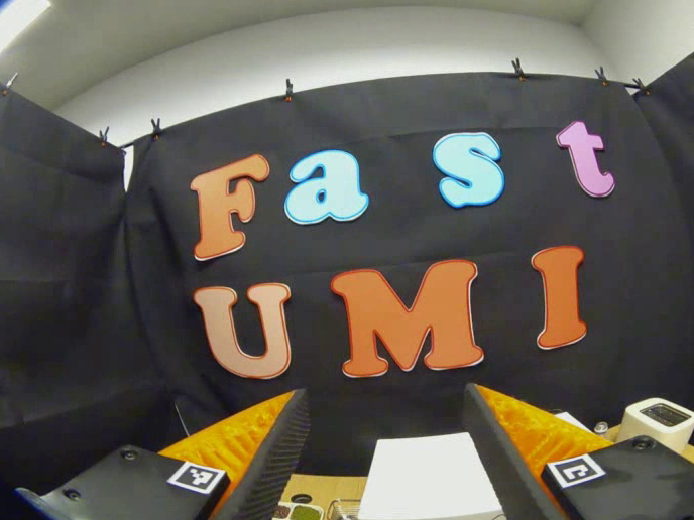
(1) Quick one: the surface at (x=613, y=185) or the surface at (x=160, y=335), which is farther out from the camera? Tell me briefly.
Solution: The surface at (x=160, y=335) is the more distant one.
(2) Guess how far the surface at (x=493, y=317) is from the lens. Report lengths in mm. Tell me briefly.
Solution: The depth is 714 mm.
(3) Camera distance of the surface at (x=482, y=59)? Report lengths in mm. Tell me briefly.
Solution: Somewhere near 1008 mm.
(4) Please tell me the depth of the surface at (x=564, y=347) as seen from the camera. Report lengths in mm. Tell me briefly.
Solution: Roughly 663 mm.
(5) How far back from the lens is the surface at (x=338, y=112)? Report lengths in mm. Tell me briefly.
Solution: It's roughly 876 mm from the lens.
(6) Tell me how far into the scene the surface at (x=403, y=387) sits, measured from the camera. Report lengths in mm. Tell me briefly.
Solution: About 737 mm.
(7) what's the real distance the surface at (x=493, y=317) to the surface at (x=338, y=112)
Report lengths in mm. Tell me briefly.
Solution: They're about 787 mm apart.
